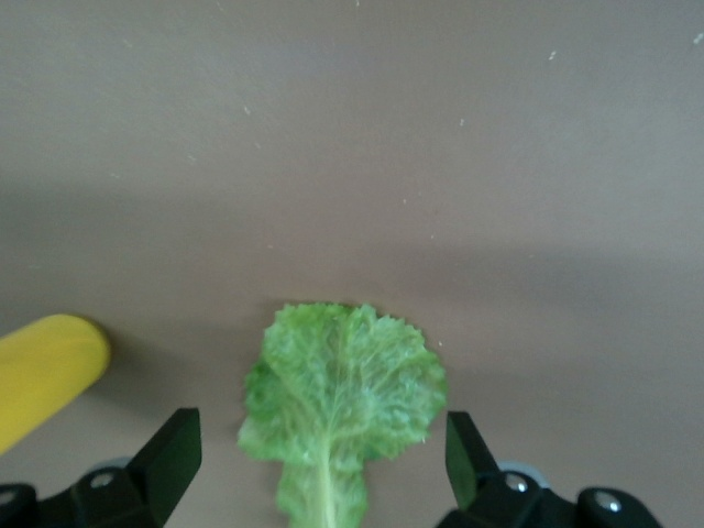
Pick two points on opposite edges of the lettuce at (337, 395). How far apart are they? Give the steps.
Physical size ≈ 12.6 cm
Edges: (278, 488), (388, 317)
Size in pixels = √((388 - 278)² + (488 - 317)²) = 203 px
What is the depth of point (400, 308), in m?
0.247
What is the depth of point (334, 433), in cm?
24.4
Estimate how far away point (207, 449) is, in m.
0.270
